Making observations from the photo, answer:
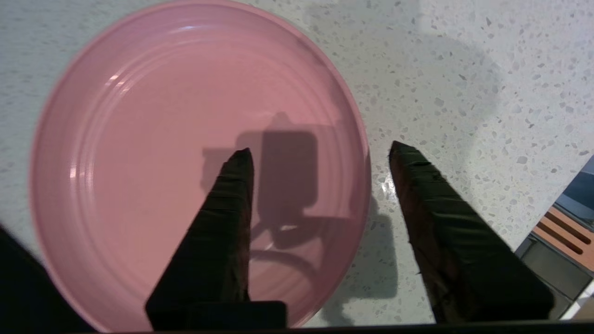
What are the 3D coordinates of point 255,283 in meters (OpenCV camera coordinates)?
(-0.024, 0.067, 0.176)

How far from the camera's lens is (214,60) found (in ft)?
0.608

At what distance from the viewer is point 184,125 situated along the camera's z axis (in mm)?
189

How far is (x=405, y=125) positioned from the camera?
17.8 cm

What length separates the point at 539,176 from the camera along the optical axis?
6.52 inches

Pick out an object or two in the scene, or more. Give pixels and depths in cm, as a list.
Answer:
- pink plate [195, 157]: 18.8 cm

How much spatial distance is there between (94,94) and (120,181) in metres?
0.057

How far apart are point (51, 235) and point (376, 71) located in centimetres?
22.1

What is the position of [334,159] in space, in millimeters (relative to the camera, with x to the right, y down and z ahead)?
(22, -6, 172)

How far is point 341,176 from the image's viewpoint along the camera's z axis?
170mm

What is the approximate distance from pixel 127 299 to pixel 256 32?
0.179 m

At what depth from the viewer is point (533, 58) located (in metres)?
0.169

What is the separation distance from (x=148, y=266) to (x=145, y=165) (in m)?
0.064

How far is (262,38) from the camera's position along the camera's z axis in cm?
17.6

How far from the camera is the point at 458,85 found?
17.3cm
